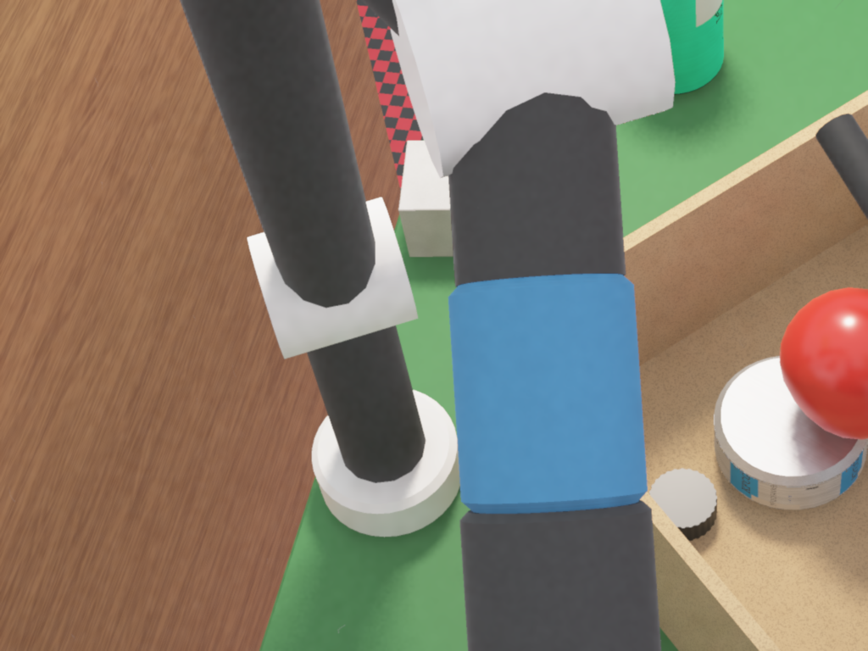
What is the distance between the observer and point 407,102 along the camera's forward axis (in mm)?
2475

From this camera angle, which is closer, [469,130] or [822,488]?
[469,130]

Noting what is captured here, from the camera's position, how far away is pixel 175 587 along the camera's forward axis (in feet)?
5.210

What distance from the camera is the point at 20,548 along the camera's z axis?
4.240ft

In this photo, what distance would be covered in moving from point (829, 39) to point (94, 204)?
51.9cm

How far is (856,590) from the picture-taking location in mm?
1017

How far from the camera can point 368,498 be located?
1.052 m

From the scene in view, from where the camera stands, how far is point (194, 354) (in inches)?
61.40

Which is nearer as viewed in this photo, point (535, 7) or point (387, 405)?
point (535, 7)

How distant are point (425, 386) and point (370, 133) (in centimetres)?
86.6

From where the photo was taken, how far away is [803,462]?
40.37 inches

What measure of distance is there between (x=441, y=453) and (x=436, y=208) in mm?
164

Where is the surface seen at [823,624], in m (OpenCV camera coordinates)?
(0.208, 0.160, 1.008)

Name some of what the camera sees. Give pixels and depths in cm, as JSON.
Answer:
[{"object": "cap", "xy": [687, 501], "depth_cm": 104.3}]

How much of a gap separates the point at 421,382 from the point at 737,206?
8.60 inches

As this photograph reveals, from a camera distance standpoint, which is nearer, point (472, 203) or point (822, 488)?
point (472, 203)

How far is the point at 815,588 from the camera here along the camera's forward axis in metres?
1.021

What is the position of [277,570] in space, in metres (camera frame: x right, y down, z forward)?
(-0.153, 0.240, 1.850)
